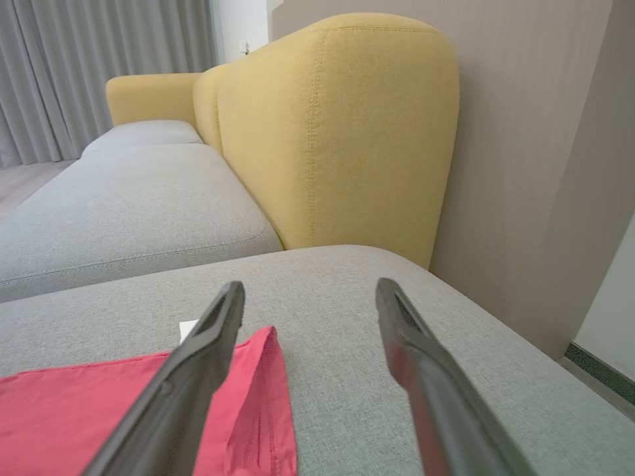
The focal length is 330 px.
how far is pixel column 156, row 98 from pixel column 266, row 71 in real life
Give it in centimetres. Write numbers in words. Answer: two hundred fourteen centimetres
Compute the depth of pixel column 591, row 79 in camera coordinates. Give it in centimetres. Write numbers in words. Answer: forty-three centimetres
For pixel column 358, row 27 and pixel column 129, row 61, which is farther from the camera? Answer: pixel column 129, row 61
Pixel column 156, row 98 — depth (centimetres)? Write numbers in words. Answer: two hundred thirty-nine centimetres
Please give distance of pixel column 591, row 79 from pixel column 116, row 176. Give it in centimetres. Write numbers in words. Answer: ninety-five centimetres
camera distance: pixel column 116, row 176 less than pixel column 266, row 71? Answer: no
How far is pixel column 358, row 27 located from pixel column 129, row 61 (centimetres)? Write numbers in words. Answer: three hundred twenty-six centimetres
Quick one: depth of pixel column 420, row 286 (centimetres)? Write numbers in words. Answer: thirty-eight centimetres
